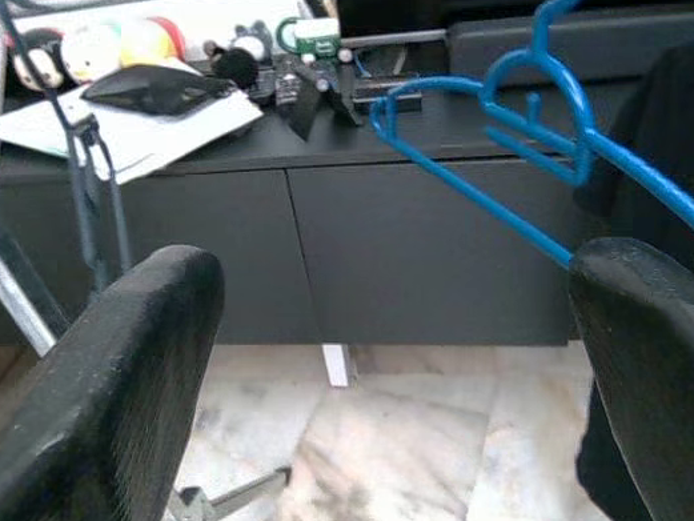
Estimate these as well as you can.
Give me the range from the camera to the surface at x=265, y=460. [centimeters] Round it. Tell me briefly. The camera is 98 cm from the surface at x=265, y=460.
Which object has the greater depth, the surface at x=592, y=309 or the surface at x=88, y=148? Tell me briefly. The more distant is the surface at x=88, y=148.
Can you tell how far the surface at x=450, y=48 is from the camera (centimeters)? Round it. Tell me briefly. Looks like 73 cm.
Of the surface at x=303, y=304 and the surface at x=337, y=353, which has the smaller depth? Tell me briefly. The surface at x=303, y=304, it seems.
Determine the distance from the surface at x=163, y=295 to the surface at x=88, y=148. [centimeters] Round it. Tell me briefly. They're about 42 cm apart.
